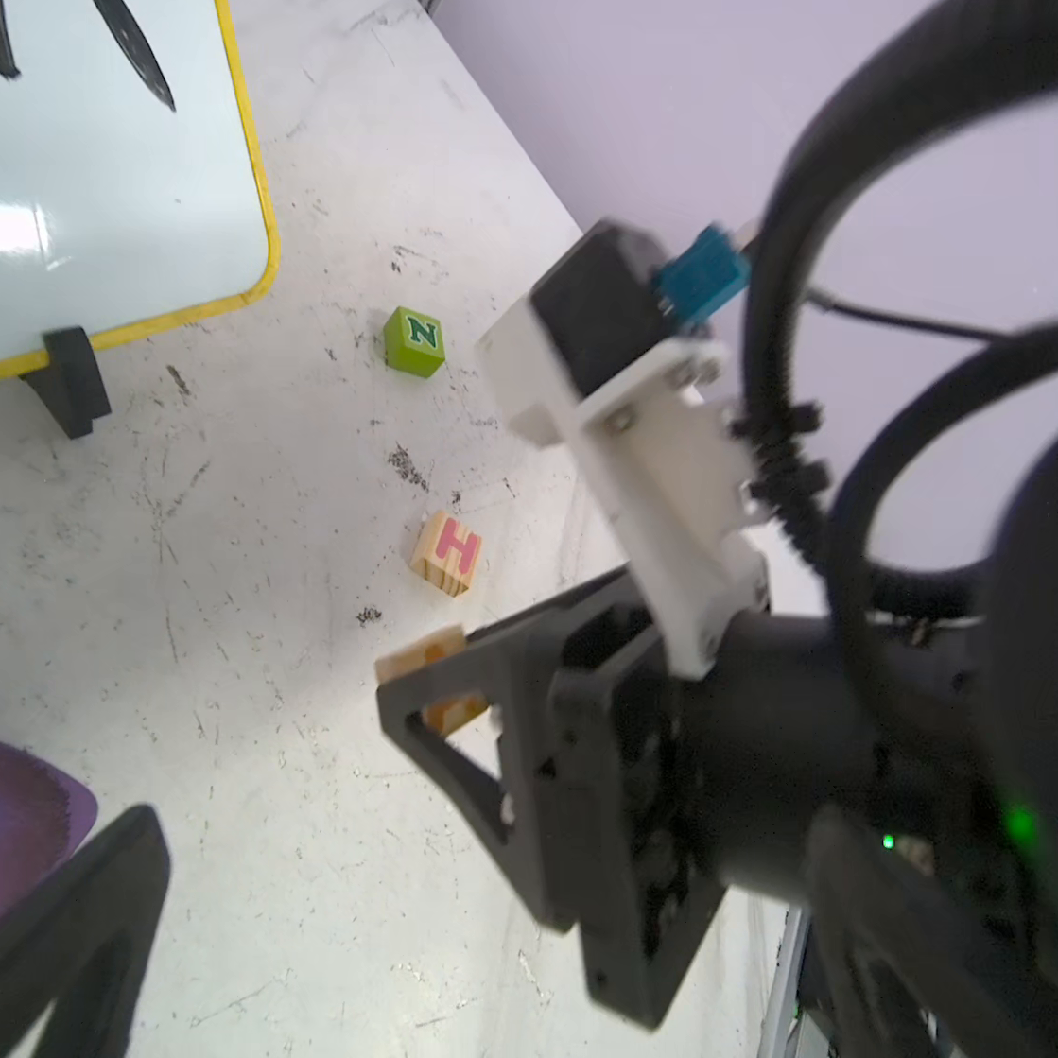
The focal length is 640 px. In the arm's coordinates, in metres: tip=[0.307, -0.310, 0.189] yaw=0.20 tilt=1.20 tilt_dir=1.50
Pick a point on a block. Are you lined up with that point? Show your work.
Block: pixel (411, 335)
Where the gripper would land if it went straight down: (200, 925)
Gap right in the image: about 0.039 m
Gap up in the image: about 0.267 m
Image right, in the arm's axes = (cos(yaw), sin(yaw)) = (cos(0.20), sin(0.20)) = (0.980, 0.199)
Image up, in the arm's axes = (-sin(yaw), cos(yaw)) = (-0.199, 0.980)
Move = gap right * image right + gap up * image up = 0.039 * (0.980, 0.199) + 0.267 * (-0.199, 0.980) = (-0.015, 0.269) m
New position = tip + move = (0.307, -0.310) + (-0.015, 0.269) = (0.292, -0.041) m
Length of the move = sqrt((-0.015)^2 + 0.269^2) = 0.269 m
Lined up (within 0.02 m)? 0.269 >= 0.02, so no
